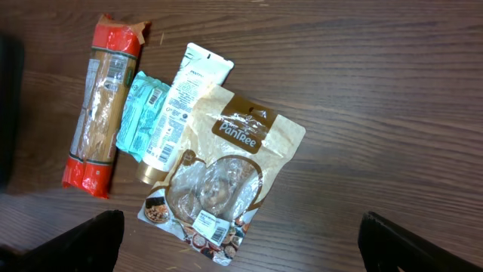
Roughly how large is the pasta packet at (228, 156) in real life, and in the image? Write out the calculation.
Real size ~ 22.0 cm
Endpoints: (182, 239), (258, 105)
Size in the image = sqrt((258 - 182)**2 + (239 - 105)**2) = 154 px
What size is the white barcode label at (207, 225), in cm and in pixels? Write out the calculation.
Real size ~ 4.6 cm
Endpoints: (195, 220), (225, 234)
Size in the image = sqrt((225 - 195)**2 + (234 - 220)**2) = 33 px
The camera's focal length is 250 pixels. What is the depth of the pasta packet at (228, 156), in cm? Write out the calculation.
Distance from the camera = focal length * real size / size in the image = 250 * 22.0 / 154 = 35.7 cm
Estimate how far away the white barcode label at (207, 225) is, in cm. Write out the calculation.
Distance from the camera = focal length * real size / size in the image = 250 * 4.6 / 33 = 34.8 cm
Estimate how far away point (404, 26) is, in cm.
30.4
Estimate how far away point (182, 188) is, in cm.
34.7
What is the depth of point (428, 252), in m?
0.063
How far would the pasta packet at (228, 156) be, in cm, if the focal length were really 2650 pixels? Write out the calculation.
Distance from the camera = focal length * real size / size in the image = 2650 * 22.0 / 154 = 378.6 cm
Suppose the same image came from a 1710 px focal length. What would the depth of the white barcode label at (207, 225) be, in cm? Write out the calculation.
Distance from the camera = focal length * real size / size in the image = 1710 * 4.6 / 33 = 238.4 cm
